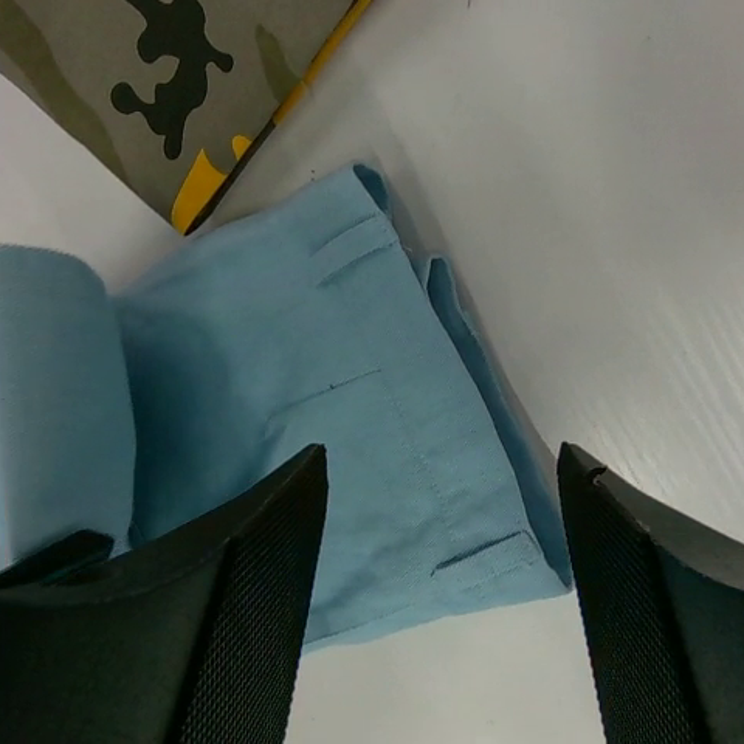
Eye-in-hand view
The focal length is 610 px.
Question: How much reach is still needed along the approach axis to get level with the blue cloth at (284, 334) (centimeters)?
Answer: 12.2 centimeters

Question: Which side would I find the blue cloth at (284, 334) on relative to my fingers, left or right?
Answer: left

